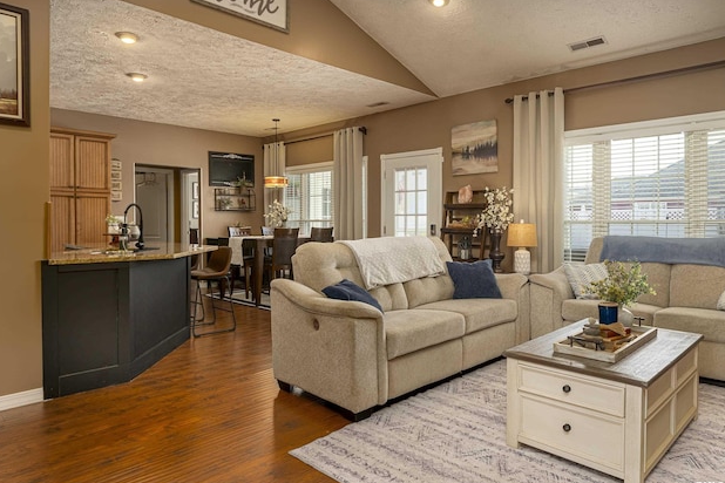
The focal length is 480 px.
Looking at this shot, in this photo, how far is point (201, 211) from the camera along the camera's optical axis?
849cm

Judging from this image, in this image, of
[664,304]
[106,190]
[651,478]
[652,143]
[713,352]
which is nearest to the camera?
[651,478]

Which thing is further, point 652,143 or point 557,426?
point 652,143

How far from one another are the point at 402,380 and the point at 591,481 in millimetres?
1167

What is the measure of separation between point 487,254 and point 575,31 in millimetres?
2507

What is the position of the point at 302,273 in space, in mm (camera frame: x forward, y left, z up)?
(3390, 426, -227)

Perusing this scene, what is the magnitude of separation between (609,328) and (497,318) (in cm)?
137

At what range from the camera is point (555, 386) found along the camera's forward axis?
2311 millimetres

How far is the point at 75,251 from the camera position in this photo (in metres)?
3.95

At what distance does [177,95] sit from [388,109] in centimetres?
286

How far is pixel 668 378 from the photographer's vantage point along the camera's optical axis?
238cm

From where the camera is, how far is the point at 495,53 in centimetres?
520

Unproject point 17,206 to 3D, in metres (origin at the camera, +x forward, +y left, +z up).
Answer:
(3.02, 2.17, 0.22)

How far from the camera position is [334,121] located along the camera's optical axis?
25.5 feet

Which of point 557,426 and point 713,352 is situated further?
point 713,352

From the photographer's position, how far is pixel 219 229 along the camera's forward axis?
8.76m

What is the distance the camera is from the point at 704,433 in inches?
104

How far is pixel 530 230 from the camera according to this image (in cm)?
515

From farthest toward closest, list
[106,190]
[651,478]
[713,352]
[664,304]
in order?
[106,190]
[664,304]
[713,352]
[651,478]

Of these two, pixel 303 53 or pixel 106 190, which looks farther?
pixel 106 190

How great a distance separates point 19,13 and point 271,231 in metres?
5.41

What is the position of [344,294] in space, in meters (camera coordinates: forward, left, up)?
(3.01, 0.11, -0.33)

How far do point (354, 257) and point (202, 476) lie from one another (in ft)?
6.26
